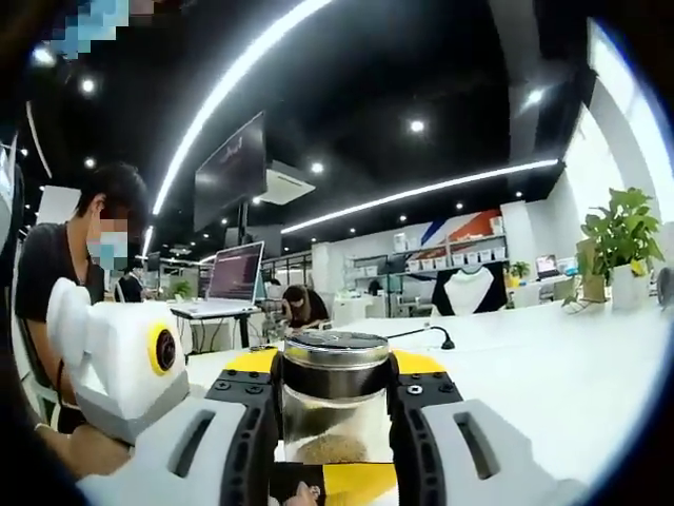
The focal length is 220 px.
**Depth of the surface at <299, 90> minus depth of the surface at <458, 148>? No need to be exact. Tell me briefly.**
I'd say -0.9m.

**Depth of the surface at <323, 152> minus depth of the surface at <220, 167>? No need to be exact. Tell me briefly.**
I'd say 2.3m.

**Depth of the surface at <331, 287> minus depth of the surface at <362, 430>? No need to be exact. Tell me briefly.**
I'd say 5.4m.

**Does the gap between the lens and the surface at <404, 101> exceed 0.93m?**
yes

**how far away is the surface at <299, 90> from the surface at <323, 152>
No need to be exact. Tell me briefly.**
Somewhere around 1.2m.

